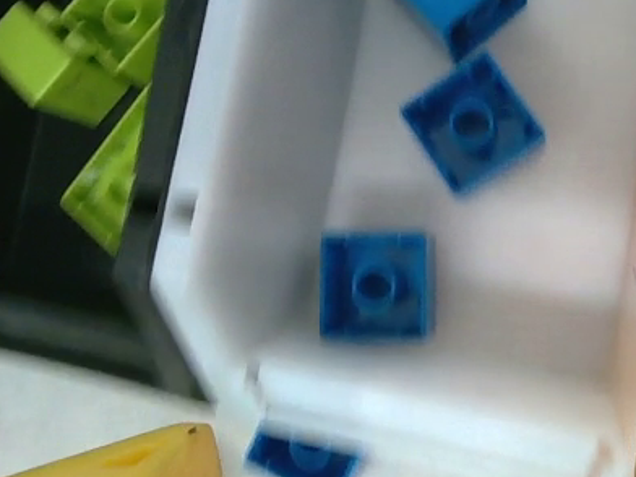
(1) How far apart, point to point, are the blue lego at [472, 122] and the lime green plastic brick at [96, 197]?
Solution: Approximately 13 centimetres.
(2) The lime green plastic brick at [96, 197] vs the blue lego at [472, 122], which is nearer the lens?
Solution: The blue lego.
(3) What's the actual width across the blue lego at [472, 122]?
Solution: Approximately 3 centimetres.
